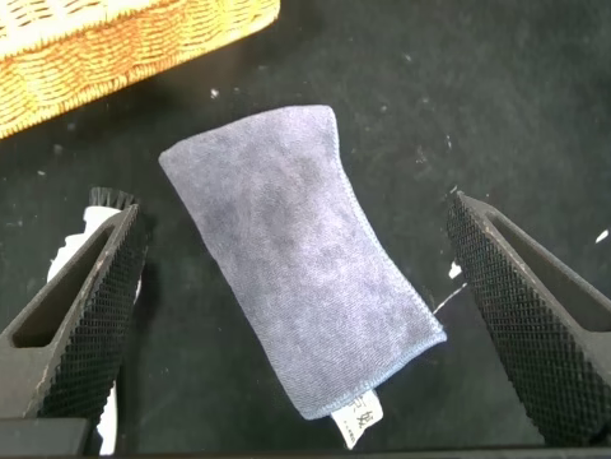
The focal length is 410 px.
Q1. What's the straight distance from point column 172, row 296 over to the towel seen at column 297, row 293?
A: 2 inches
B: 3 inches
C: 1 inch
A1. B

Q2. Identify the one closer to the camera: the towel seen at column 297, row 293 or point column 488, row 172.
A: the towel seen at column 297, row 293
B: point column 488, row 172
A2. A

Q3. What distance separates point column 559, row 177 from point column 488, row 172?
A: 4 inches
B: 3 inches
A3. B

